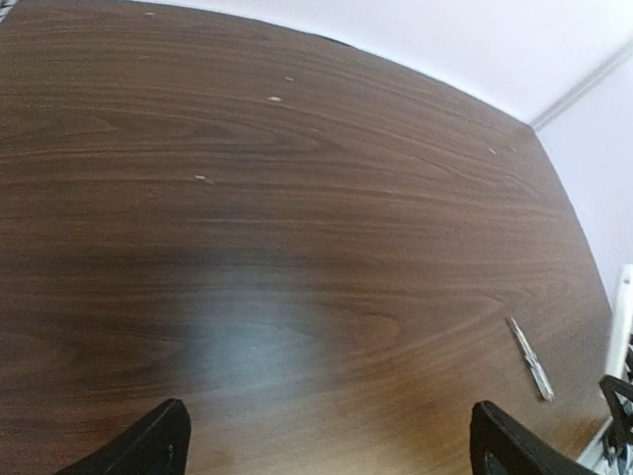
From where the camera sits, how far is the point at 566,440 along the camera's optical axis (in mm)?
335

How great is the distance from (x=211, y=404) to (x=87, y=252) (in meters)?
0.137

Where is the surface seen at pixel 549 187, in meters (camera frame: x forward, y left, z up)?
(0.637, -0.517, 0.114)

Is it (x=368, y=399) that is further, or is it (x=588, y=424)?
(x=588, y=424)

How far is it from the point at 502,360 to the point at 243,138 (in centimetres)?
37.1

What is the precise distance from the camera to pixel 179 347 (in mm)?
212

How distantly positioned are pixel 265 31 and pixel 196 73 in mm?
153

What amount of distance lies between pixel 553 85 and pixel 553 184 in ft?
0.837

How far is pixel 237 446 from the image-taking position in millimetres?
197

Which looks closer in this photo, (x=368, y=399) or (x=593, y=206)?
(x=368, y=399)

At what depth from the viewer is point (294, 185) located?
1.036ft

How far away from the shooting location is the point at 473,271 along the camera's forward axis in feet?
1.245

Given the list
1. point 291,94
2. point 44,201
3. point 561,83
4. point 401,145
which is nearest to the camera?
point 44,201

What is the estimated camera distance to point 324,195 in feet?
1.069

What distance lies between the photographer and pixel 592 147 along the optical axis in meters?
0.654

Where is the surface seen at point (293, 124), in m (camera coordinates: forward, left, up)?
(0.352, 0.025, 0.121)

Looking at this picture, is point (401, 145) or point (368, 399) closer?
point (368, 399)

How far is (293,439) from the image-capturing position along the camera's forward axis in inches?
8.48

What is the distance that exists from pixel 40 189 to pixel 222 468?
0.801ft

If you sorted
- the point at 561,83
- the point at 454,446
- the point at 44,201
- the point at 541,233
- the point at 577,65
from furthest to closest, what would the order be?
the point at 561,83
the point at 577,65
the point at 541,233
the point at 454,446
the point at 44,201

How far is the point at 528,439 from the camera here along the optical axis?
0.062 metres

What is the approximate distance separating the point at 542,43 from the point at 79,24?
0.808 meters

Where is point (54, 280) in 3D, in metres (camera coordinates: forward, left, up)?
(0.189, 0.181, -0.028)
